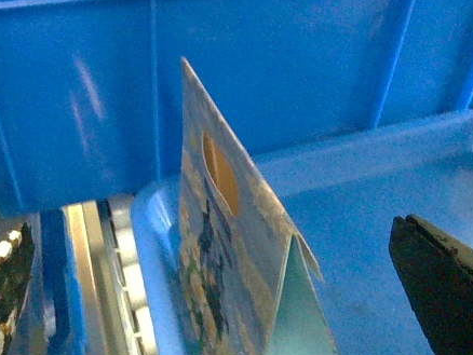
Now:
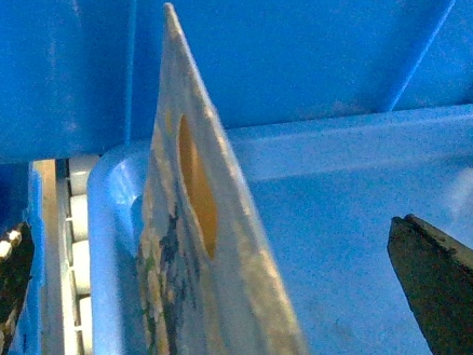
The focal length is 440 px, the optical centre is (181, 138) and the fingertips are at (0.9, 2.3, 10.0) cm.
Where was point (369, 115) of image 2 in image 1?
[359, 133]
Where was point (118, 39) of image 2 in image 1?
[145, 99]
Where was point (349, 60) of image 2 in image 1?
[332, 91]
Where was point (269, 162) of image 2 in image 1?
[281, 181]
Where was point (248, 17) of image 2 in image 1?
[244, 67]
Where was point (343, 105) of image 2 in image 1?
[334, 127]
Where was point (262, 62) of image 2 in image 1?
[261, 99]
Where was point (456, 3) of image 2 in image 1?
[407, 34]
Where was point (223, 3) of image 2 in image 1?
[223, 59]
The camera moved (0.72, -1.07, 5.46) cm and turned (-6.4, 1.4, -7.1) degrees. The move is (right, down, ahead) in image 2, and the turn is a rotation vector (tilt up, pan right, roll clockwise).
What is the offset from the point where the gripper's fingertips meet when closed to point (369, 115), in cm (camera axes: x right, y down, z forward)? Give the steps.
In image 1: (359, 133)
Lens distortion: small
Corrected for the turn = (359, 133) rotated by (6.4, -1.4, 7.1) degrees = (350, 105)
Shift in x = 350 - 369 = -19 px
Pixels from centre = 350 - 181 = 169 px
Depth = (focal length · move right - pixels from centre · move ahead) / shift = (440 · 0.72 - 169 · 5.46) / (-19) = (316.8 - 922.74) / (-19) = -605.94 / (-19) = 31.9 cm
Right of the camera = (x - centre x) · depth / focal length = (369 - 181) · 31.9 / 440 = 13.6 cm
Down from the camera = (y - centre y) · depth / focal length = (115 - 138) · 31.9 / 440 = -1.7 cm
From the fingertips = (right, down, depth) - fingertips = (13.6, -1.7, 31.9) - (0.9, 2.3, 10.0) = (12.7, -4.0, 21.9) cm
Between the fingers? no
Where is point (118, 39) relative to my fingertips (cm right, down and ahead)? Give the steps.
In image 1: (145, 99)
Lens distortion: small
Corrected for the turn = (145, 99) rotated by (6.4, -1.4, 7.1) degrees = (142, 44)
Shift in x = 142 - 118 = 24 px
Pixels from centre = 142 - 181 = -39 px
Depth = (focal length · move right - pixels from centre · move ahead) / shift = (440 · 0.72 - (-39) · 5.46) / 24 = (316.8 - (-212.94)) / 24 = 529.74 / 24 = 22.1 cm
Right of the camera = (x - centre x) · depth / focal length = (118 - 181) · 22.1 / 440 = -3.2 cm
Down from the camera = (y - centre y) · depth / focal length = (39 - 138) · 22.1 / 440 = -5.0 cm
From the fingertips = (right, down, depth) - fingertips = (-3.2, -5.0, 22.1) - (0.9, 2.3, 10.0) = (-4.1, -7.3, 12.1) cm
Between the fingers? no
